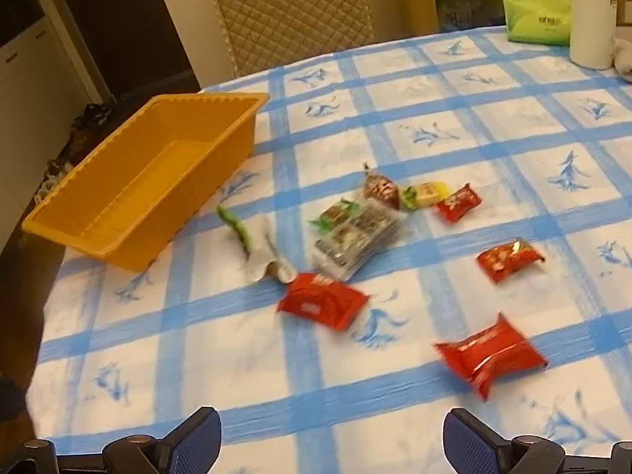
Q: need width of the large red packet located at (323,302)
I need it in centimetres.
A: 3.6 centimetres
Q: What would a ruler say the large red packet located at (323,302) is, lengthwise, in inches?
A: 2.3 inches
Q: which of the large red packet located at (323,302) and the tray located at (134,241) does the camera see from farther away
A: the tray
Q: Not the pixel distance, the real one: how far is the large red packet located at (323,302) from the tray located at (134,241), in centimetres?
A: 20.2 centimetres
